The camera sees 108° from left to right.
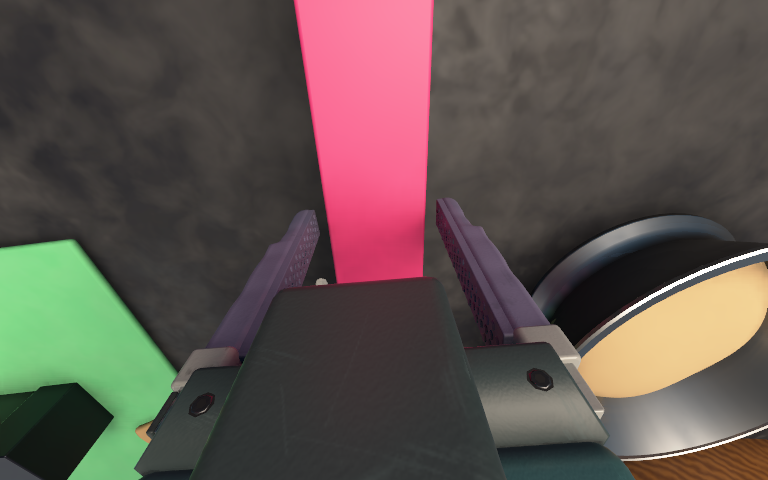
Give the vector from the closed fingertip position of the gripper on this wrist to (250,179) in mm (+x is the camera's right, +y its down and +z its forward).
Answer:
(-118, -42, 88)

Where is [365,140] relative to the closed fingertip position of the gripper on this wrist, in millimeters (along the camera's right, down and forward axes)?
(-4, -34, -34)

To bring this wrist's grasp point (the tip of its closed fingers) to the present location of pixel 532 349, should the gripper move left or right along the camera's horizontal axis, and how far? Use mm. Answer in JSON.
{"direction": "right", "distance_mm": 37}

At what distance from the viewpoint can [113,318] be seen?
317 mm

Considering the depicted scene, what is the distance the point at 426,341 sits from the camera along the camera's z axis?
1.51 inches

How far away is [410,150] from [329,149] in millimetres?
40

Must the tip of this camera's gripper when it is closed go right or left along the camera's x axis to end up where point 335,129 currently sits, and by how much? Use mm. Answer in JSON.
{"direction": "left", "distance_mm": 18}

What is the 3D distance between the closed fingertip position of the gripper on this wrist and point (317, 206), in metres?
0.122

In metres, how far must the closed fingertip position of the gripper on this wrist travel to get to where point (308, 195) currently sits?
0.123

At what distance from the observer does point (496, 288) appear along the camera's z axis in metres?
0.092

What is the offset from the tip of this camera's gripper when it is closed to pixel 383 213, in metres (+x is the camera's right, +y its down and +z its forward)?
(0.004, -0.001, -0.015)

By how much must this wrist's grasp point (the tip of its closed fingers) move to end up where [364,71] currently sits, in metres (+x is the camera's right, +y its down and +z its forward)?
(-0.004, -0.058, -0.048)

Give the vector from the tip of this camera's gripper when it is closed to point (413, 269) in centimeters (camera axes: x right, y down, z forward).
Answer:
(2.3, 3.2, 0.6)

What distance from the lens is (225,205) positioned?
0.267m

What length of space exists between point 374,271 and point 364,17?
0.408 ft

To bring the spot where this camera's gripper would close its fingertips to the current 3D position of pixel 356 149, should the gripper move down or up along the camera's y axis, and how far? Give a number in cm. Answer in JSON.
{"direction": "up", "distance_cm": 3.0}

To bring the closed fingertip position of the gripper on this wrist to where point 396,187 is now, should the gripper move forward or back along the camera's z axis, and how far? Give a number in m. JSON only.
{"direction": "back", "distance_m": 0.021}

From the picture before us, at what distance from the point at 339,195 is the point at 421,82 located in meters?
0.065

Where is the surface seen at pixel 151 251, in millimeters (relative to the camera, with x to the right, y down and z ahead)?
(-240, 12, 288)

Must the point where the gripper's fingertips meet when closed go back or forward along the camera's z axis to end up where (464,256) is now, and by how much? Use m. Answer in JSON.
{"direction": "back", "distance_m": 0.057}
